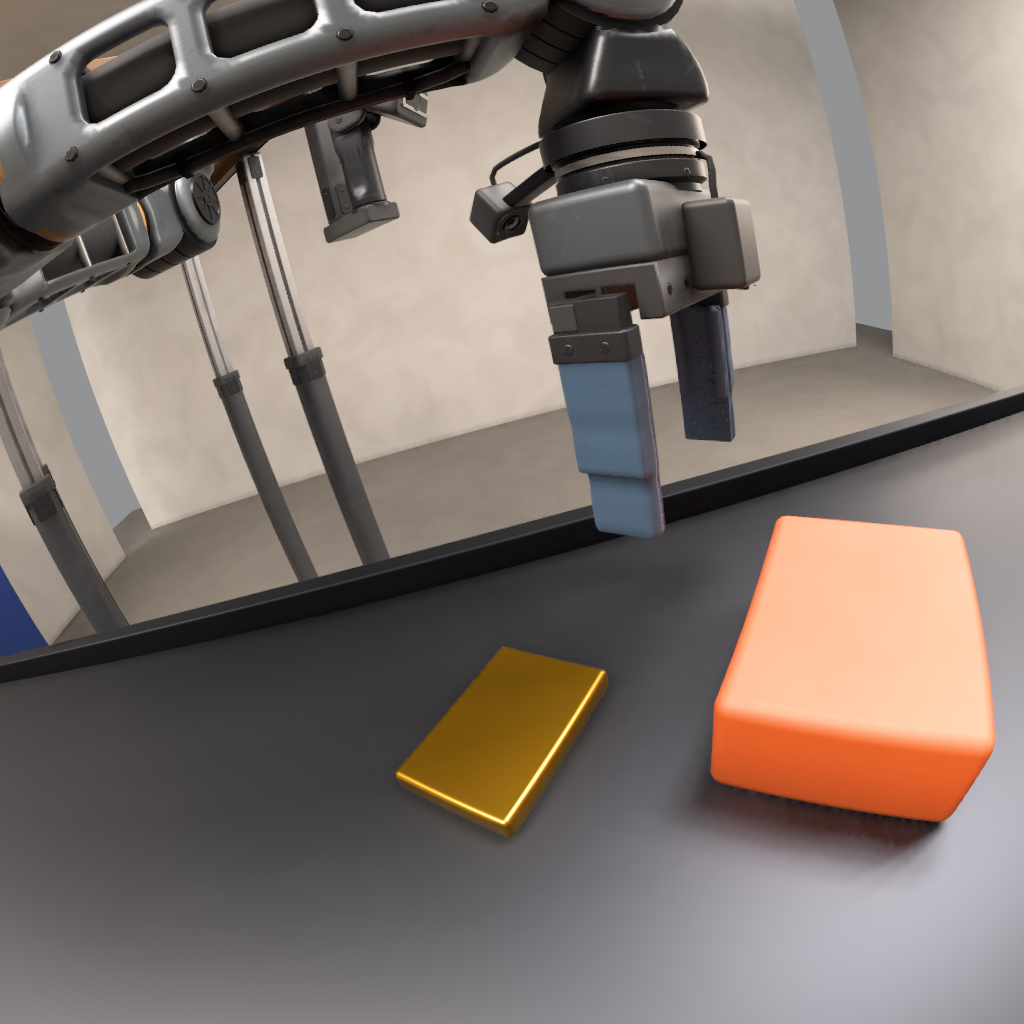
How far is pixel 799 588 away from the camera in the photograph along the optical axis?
0.191m

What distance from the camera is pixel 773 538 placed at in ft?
0.748

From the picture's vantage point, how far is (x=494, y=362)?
343.8 cm

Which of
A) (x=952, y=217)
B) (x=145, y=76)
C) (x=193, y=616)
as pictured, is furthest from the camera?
(x=952, y=217)

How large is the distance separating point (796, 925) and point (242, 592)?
8.405 ft

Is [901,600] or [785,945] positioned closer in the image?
[785,945]

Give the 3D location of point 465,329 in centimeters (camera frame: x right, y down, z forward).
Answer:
(-30.4, -119.3, 332.0)

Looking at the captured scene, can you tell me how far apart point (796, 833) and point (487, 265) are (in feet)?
11.381

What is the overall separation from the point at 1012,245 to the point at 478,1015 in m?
3.780

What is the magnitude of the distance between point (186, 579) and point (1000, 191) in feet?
17.107

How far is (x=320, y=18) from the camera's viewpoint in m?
0.110

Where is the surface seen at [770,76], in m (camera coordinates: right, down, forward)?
(1.931, -3.254, 2.678)

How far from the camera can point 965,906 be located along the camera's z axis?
3.63 inches

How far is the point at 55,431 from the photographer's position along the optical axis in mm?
2591

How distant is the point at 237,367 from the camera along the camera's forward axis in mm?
3195

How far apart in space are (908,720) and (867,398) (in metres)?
3.308

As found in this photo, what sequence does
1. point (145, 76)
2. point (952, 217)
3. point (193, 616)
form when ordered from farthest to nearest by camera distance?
point (952, 217) > point (193, 616) > point (145, 76)

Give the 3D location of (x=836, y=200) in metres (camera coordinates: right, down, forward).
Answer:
(2.565, -2.462, 3.136)

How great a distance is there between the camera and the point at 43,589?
2.256 metres

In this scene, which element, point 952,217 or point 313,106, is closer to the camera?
point 313,106

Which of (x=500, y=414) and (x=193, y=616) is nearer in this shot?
(x=193, y=616)

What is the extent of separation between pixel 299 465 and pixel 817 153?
181.70 inches

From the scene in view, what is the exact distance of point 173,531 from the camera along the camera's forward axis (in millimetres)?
3372
